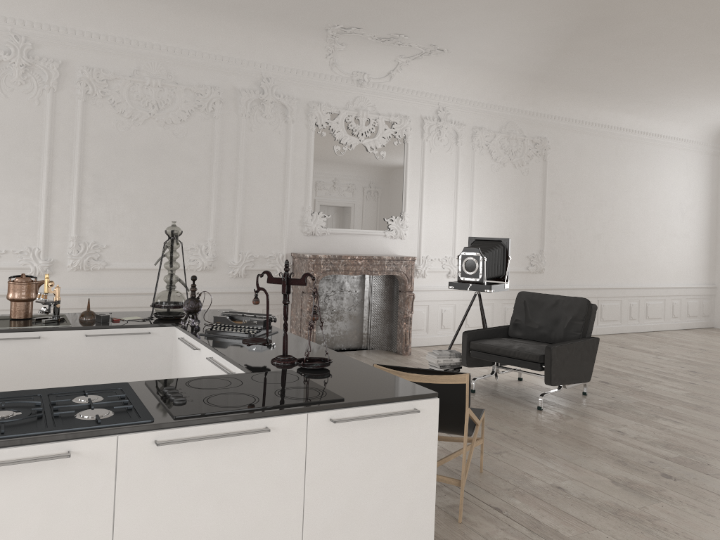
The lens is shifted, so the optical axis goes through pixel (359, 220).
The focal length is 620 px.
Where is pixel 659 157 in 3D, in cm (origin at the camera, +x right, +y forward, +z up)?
(529, 1098, 112)

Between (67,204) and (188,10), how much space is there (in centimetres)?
238

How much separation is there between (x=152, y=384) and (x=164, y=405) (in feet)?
1.00

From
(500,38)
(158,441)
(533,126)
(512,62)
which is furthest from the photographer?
(533,126)

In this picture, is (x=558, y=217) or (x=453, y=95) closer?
(x=453, y=95)

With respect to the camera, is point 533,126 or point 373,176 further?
point 533,126

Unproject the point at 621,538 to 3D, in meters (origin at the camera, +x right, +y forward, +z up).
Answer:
(1.34, 3.18, -1.63)

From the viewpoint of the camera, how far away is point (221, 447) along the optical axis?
2044 millimetres

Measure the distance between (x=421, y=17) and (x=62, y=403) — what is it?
5.51m

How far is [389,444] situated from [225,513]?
0.65 m

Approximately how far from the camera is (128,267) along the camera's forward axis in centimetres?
659

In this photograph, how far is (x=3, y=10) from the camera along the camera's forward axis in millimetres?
6017

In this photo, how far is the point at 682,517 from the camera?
3470 mm

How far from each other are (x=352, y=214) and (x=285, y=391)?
18.5 feet

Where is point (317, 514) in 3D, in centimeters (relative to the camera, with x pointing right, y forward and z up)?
(-15, 221, -105)

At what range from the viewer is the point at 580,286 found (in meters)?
9.98

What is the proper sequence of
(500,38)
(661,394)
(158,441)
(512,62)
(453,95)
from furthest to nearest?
1. (453,95)
2. (512,62)
3. (500,38)
4. (661,394)
5. (158,441)

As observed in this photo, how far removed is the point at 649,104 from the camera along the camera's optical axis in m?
10.2

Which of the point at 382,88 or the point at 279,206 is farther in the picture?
the point at 382,88

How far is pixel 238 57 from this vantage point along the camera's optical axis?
23.6 ft

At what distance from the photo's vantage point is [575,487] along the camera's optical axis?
12.6ft

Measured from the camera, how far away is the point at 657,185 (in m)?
11.0

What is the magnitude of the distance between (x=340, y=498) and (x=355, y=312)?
19.2ft
